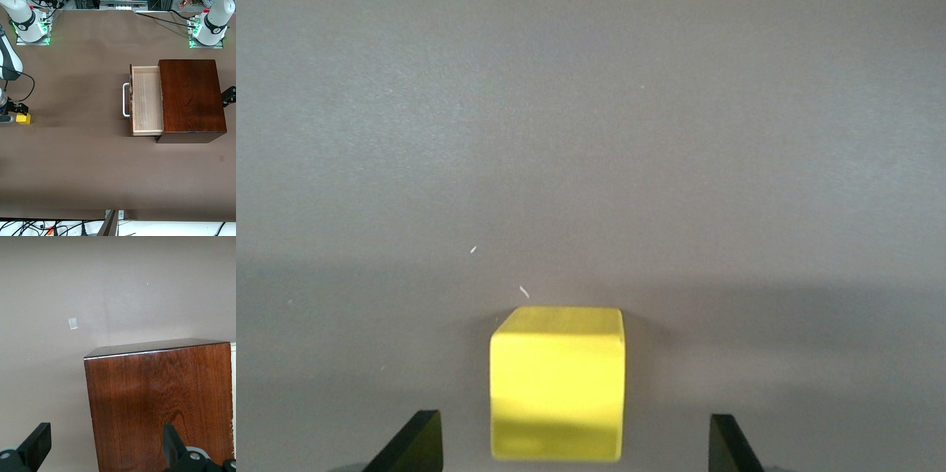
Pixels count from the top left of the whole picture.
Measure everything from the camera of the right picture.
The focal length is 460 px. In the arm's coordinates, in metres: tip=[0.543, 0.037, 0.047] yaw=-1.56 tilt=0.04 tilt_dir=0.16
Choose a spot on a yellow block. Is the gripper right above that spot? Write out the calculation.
Yellow block: pixel (557, 382)
Spot straight below the gripper: (580, 422)
Gap right in the picture ≈ -0.008 m
Gap up in the picture ≈ 0.015 m
Picture right, in the arm's axes = (cos(yaw), sin(yaw)) = (cos(-1.56), sin(-1.56)) = (0.011, -1.000)
Picture up, in the arm's axes = (-sin(yaw), cos(yaw)) = (1.000, 0.011)
Move = gap right × picture right + gap up × picture up = -0.008 × (0.011, -1.000) + 0.015 × (1.000, 0.011) = (0.015, 0.008) m
New position = tip + move = (0.543, 0.037) + (0.015, 0.008) = (0.558, 0.045) m
Length of the move = √(0.015² + 0.008²) = 0.017 m
Lined up (within 0.02 m)? 0.017 < 0.02, so yes
